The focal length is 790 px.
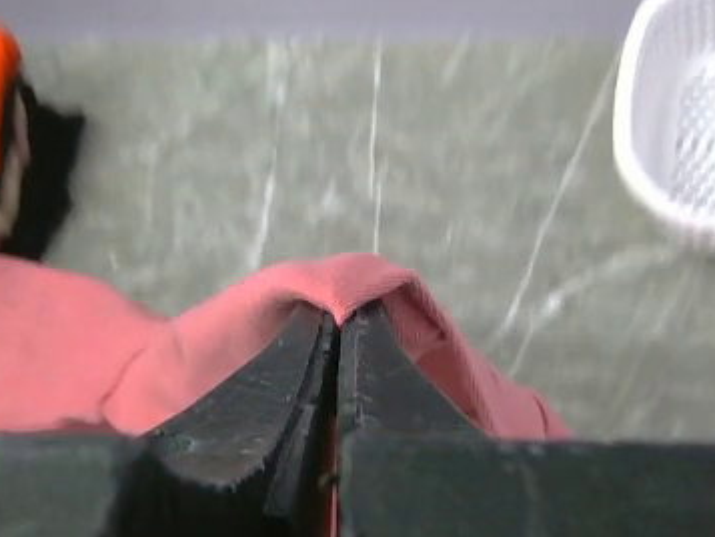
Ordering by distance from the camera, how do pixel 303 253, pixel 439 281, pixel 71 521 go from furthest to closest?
pixel 303 253, pixel 439 281, pixel 71 521

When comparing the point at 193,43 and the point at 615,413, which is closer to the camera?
the point at 615,413

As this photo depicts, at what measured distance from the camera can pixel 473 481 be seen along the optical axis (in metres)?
0.033

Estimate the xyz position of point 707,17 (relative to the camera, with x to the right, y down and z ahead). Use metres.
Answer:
(0.292, -0.209, 0.630)

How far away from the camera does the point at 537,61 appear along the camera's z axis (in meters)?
0.721

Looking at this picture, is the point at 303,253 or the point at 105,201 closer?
the point at 303,253

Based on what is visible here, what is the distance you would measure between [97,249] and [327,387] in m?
0.715

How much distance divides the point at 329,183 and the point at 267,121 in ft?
0.354

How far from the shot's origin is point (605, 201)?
0.642m

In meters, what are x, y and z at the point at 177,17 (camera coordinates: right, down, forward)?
(-0.197, -0.276, 0.844)

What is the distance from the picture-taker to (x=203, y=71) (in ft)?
2.741

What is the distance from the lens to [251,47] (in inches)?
32.75

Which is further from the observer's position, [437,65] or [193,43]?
[193,43]

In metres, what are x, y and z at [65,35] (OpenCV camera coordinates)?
(-0.350, -0.279, 0.924)

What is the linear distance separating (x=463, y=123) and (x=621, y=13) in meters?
0.175

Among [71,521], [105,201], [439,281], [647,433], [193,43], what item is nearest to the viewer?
[71,521]

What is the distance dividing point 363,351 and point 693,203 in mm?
579

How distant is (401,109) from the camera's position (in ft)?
2.429

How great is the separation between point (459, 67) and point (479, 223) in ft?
0.571

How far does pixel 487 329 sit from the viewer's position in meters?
0.624

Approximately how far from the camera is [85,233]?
0.781 meters

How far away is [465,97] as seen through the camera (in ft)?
2.381

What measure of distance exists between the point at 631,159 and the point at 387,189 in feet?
0.744
